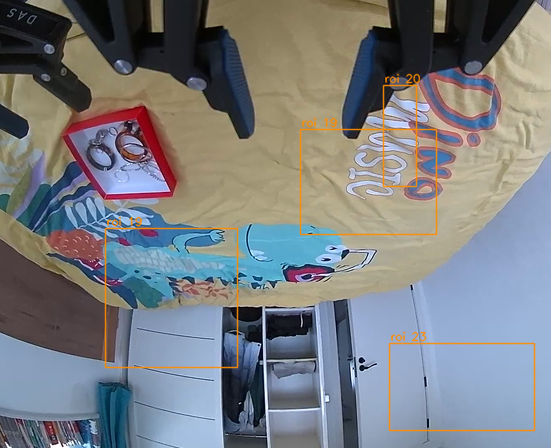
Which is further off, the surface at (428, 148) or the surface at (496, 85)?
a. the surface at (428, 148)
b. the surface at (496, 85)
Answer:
a.
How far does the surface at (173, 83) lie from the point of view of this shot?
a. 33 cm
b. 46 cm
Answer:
a.
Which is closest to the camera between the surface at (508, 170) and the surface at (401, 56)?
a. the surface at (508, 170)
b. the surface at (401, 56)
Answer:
b.
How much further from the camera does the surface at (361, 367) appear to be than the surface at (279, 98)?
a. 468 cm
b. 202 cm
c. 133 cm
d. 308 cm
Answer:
c.
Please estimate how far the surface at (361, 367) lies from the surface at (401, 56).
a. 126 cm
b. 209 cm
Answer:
b.
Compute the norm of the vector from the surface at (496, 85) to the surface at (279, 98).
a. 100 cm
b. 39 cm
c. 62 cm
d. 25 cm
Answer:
b.
